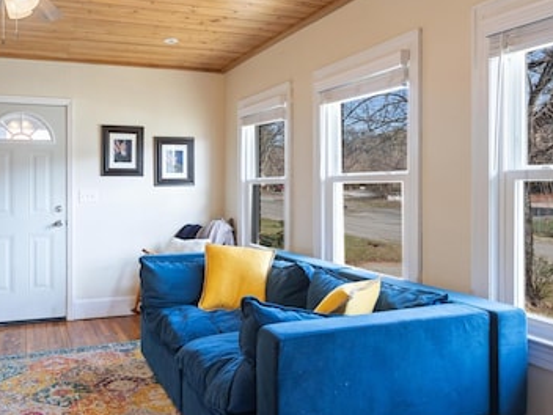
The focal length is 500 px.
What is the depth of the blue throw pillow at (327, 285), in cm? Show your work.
Opposite edges: (307, 308), (350, 278)
Real size: about 27.2 cm
Apparent size = sqrt((350 - 307)^2 + (308 - 278)^2) = 52 px
Distance = focal length * real size / apparent size = 500 * 27.2 / 52 = 261.5 cm
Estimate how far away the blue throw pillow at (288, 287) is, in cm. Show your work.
Opposite edges: (292, 261), (284, 306)
Real size: about 26.0 cm
Apparent size = sqrt((292 - 284)^2 + (306 - 261)^2) = 46 px
Distance = focal length * real size / apparent size = 500 * 26.0 / 46 = 282.6 cm
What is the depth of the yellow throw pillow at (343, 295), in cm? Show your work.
Opposite edges: (317, 305), (377, 299)
Real size: about 24.3 cm
Apparent size = sqrt((377 - 317)^2 + (305 - 299)^2) = 60 px
Distance = focal length * real size / apparent size = 500 * 24.3 / 60 = 202.5 cm
